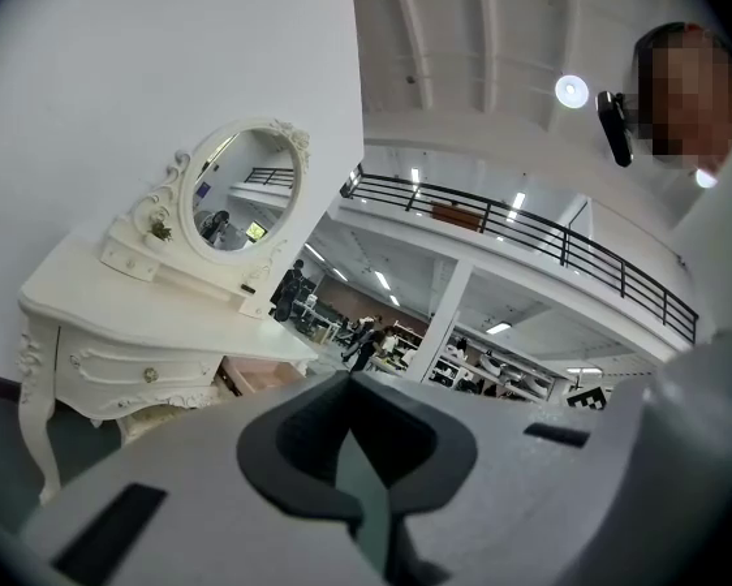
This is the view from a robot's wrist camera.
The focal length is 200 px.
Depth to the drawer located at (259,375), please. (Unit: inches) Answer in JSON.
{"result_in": 24.9}
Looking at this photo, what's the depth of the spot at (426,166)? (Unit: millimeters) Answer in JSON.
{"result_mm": 4578}
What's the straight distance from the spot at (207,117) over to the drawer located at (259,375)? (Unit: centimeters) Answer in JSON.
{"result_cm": 90.5}
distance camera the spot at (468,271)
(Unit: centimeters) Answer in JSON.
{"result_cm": 243.4}
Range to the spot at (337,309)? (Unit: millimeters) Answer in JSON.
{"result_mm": 5957}
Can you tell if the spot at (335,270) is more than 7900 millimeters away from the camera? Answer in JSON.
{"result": false}
